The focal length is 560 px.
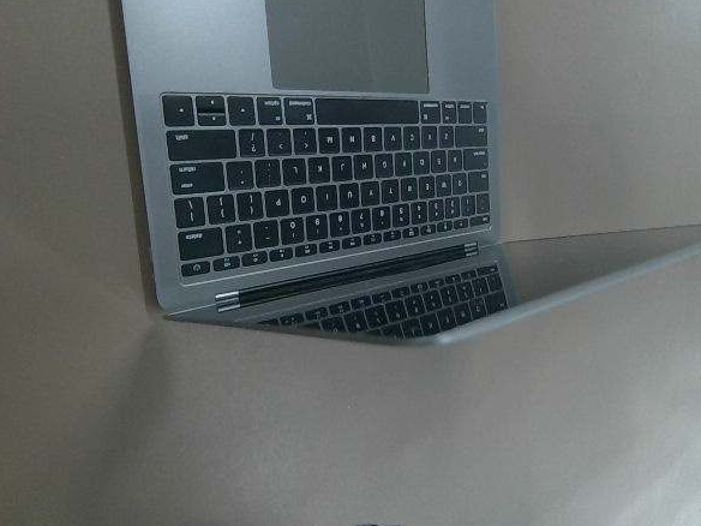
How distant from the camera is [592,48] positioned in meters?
0.57

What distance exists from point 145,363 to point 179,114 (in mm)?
140

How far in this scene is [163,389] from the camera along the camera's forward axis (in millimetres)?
322

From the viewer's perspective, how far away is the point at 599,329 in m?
0.63

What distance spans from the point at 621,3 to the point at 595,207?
0.723 feet

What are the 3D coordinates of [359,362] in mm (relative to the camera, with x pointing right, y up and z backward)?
(7, -73, -413)

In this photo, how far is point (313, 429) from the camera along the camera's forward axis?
0.39 meters

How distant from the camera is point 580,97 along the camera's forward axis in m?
0.56

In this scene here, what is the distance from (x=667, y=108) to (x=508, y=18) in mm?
324

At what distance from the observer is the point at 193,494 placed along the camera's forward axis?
13.38 inches

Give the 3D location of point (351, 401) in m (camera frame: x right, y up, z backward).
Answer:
(0.000, -0.102, -0.412)

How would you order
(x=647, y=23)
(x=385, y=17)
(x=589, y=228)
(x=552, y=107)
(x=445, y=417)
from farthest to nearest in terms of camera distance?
(x=647, y=23)
(x=589, y=228)
(x=552, y=107)
(x=445, y=417)
(x=385, y=17)

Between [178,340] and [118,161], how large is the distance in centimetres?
10.6

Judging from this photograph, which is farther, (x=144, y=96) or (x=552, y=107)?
(x=552, y=107)

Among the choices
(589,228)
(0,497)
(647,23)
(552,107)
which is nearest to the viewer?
(0,497)

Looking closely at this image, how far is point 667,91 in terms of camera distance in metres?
0.68

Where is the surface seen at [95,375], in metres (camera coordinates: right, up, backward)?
(-0.137, -0.060, -0.298)

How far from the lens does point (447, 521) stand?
493 mm

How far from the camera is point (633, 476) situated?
2.349 ft

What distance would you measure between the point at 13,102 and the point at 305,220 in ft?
0.56

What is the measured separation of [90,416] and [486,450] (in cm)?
35.8

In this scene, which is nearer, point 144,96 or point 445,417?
point 144,96

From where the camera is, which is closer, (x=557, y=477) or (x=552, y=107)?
(x=552, y=107)
